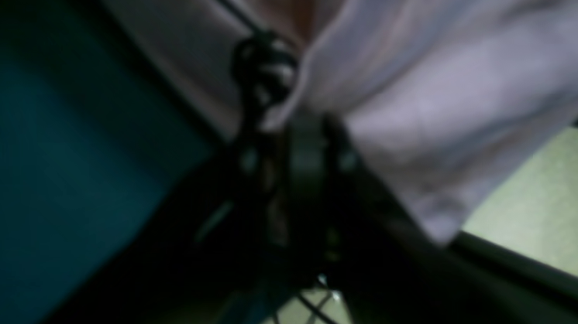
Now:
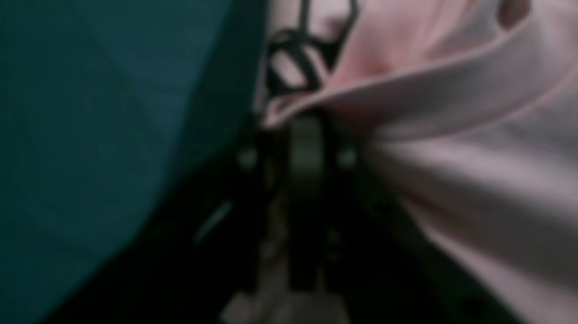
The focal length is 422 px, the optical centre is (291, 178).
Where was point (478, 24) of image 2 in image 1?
out of view
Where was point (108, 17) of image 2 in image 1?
out of view
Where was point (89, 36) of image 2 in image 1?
out of view
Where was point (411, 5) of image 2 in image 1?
out of view
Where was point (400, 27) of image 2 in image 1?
out of view
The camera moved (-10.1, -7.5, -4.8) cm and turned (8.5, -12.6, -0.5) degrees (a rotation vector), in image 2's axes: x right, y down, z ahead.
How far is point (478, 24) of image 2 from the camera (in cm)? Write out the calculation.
Same point in image 1: out of view, so can't triangulate
Depth ≈ 14.1 cm
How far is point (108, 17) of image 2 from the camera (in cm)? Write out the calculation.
Same point in image 1: out of view, so can't triangulate
Depth ≈ 16.7 cm
